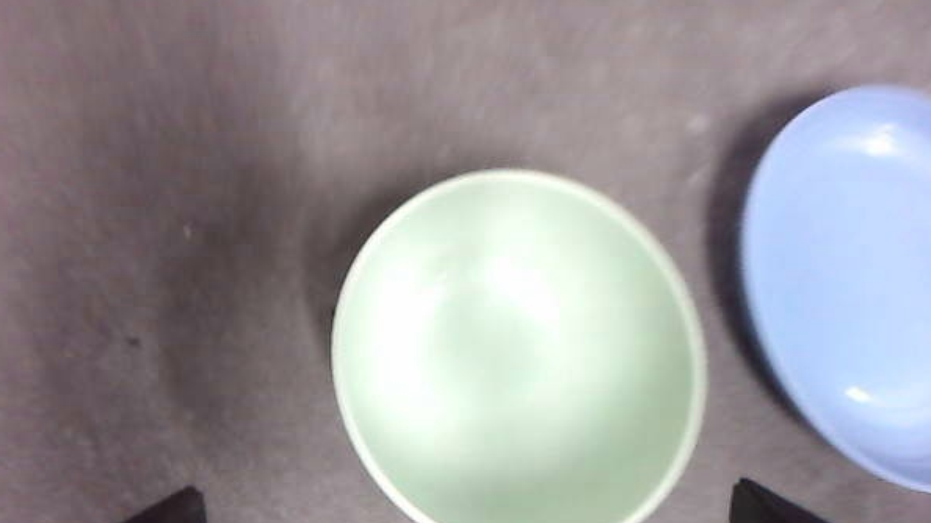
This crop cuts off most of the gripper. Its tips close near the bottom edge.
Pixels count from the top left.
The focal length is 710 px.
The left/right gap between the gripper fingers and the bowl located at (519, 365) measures 0.8 inches to the right.
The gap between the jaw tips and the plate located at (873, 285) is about 12.1 inches.
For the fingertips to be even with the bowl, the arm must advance 6.8 inches.
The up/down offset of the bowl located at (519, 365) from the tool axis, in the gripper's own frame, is 1.9 inches down.
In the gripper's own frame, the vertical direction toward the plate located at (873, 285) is down.
